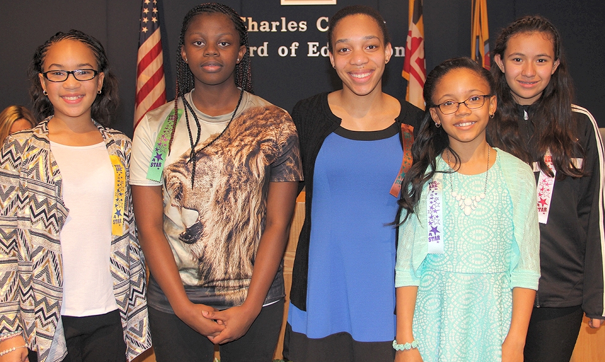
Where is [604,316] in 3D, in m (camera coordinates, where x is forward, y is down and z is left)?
(1.75, 0.49, -1.09)

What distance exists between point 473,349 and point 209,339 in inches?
35.0

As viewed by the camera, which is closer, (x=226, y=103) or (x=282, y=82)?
(x=226, y=103)

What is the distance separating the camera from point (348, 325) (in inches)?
67.3

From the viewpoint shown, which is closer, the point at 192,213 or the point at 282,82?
the point at 192,213

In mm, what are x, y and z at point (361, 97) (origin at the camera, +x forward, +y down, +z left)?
(1772, -306, -216)

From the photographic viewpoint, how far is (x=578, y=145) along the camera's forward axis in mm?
1780

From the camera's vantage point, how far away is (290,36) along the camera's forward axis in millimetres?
4972

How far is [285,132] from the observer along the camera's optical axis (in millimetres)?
1729

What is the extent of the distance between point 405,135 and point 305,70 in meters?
3.50

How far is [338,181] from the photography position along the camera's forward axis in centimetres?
167

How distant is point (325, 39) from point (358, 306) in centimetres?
380

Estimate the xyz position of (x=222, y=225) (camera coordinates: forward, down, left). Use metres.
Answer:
(1.64, 0.15, 0.27)

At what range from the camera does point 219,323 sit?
5.33 feet

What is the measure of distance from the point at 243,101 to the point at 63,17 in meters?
4.20

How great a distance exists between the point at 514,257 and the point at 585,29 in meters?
4.34

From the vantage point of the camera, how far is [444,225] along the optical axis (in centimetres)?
163

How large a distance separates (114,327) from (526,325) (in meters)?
1.39

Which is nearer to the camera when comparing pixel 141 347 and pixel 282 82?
pixel 141 347

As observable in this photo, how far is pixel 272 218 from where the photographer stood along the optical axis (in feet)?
5.58

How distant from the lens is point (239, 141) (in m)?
1.67
